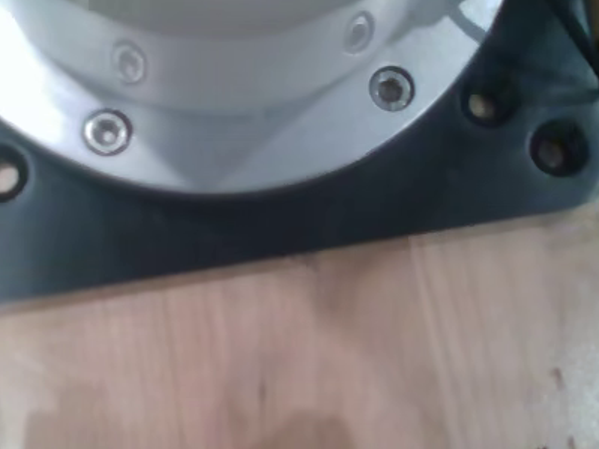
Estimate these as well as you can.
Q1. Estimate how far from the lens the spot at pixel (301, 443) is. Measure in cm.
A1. 18.1 cm

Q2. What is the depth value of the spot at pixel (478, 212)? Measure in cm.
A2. 18.5 cm

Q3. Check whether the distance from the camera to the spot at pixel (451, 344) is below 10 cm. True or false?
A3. False

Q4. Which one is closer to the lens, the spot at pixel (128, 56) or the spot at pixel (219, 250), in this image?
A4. The spot at pixel (128, 56)

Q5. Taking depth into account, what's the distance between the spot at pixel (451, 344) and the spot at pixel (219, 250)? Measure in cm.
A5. 5.1 cm

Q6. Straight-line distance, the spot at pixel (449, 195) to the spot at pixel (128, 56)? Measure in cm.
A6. 8.8 cm

